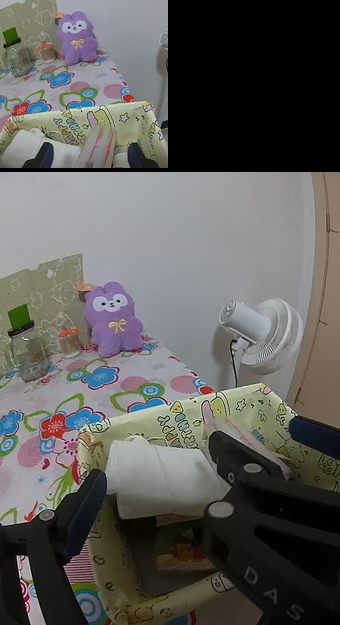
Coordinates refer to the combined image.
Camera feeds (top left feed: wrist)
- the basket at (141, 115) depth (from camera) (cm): 18
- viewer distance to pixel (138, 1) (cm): 58
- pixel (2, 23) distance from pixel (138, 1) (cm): 59
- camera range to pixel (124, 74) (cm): 76
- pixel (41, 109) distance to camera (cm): 36
